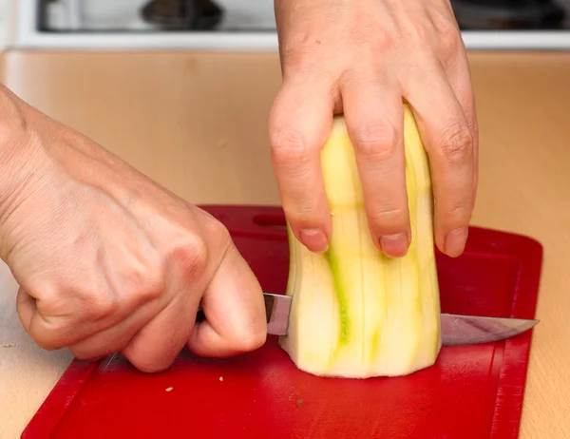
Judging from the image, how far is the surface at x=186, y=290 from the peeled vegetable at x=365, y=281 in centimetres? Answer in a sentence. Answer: The real-world distance between the surface at x=186, y=290 and the peeled vegetable at x=365, y=281 is approximately 7.6 cm.
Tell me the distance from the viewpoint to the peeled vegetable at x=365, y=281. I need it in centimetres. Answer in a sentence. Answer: The depth of the peeled vegetable at x=365, y=281 is 57.5 cm.
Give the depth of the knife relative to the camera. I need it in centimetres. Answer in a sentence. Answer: The camera sees the knife at a depth of 60.2 cm.
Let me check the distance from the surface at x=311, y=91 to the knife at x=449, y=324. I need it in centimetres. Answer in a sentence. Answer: The distance from the surface at x=311, y=91 to the knife at x=449, y=324 is 12.6 cm.
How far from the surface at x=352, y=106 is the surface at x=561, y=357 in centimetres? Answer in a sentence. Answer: The distance of the surface at x=561, y=357 from the surface at x=352, y=106 is about 15.4 cm.
